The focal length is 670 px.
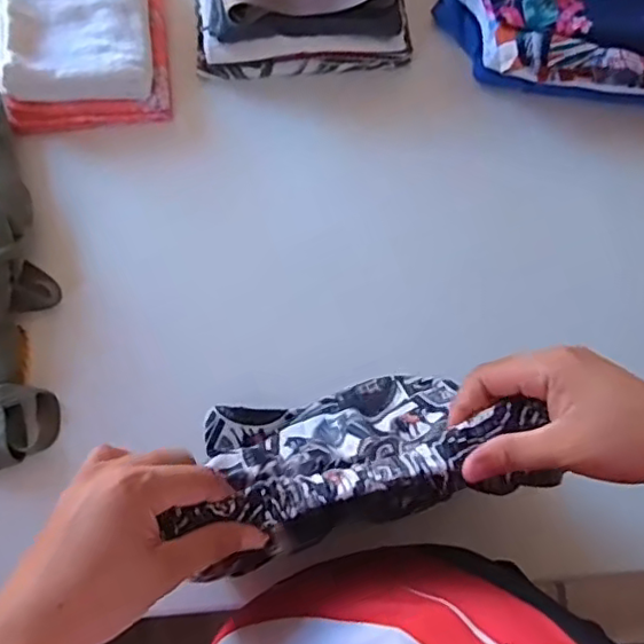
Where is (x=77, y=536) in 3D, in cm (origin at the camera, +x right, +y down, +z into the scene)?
(-11.0, 9.7, 29.2)

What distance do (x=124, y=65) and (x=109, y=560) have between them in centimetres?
54.2

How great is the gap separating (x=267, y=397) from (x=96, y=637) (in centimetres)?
58.0

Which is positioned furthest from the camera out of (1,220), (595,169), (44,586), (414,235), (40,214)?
(414,235)

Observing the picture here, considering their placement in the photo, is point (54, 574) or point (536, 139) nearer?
point (54, 574)

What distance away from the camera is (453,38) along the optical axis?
78.7 cm

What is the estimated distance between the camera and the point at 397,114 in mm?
834

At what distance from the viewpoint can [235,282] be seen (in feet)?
2.745

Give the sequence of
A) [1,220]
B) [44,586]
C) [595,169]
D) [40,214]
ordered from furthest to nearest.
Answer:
[595,169] > [40,214] > [1,220] > [44,586]

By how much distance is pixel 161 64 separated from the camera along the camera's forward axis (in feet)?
2.410

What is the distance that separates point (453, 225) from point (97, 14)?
0.457m

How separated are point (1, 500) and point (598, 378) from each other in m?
0.552

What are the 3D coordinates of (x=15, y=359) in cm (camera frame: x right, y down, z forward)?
(-29.0, 3.6, 63.0)

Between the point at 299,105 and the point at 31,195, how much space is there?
1.052 feet

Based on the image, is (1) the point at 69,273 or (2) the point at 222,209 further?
(2) the point at 222,209

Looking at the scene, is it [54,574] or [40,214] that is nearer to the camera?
[54,574]

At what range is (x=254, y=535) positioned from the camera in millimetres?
344

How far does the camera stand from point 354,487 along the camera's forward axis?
35.4 centimetres

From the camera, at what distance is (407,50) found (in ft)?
2.468

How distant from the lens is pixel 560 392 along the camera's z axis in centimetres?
35.2

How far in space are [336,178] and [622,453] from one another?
585 millimetres

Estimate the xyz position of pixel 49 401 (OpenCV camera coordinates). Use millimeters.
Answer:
(-255, 75, 622)

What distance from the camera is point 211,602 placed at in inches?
22.03
